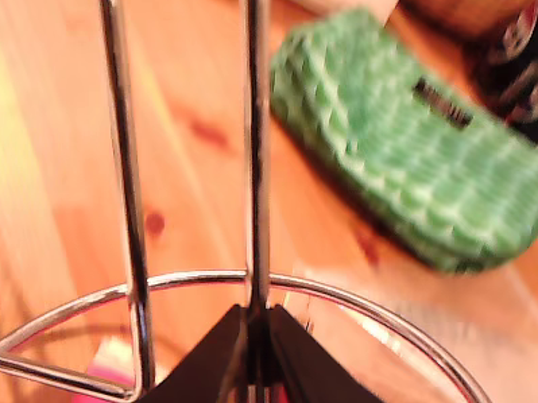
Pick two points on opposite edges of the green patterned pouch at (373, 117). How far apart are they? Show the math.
True size ≈ 21.0 cm
Edges: (282, 45), (530, 242)
Apparent size = √((530 - 282)² + (242 - 45)²) = 317 px
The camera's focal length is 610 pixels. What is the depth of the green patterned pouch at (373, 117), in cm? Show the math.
Depth = focal length × true size / apparent size = 610 × 21.0 / 317 = 40.4 cm
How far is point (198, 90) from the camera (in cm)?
43.2
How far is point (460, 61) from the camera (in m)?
0.57
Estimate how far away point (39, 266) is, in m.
0.32
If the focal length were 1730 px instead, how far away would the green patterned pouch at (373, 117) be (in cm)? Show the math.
Depth = focal length × true size / apparent size = 1730 × 21.0 / 317 = 114.6 cm
